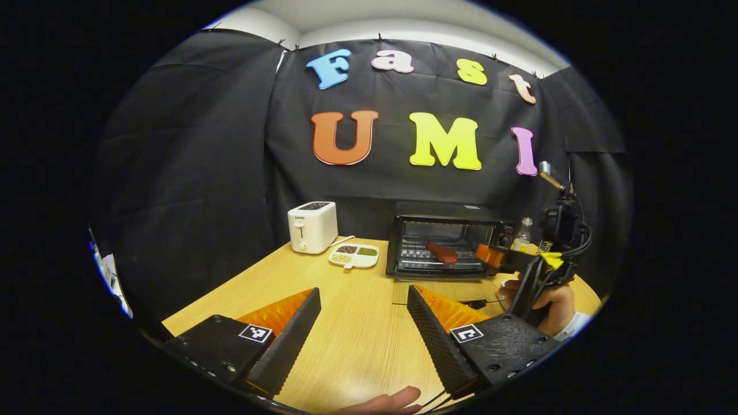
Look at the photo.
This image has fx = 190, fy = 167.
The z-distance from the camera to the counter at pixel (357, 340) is 24.5 centimetres.
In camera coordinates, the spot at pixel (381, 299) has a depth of 37.0 centimetres.
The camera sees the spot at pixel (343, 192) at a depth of 76.9 centimetres.
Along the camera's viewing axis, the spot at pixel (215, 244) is 50.8 centimetres out.
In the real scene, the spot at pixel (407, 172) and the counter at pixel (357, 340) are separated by 68.6 centimetres, point to point.
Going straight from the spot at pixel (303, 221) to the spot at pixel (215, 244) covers 39.3 centimetres.
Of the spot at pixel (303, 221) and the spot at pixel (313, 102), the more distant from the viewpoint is the spot at pixel (313, 102).
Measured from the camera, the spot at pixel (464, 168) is 71.1 centimetres away.
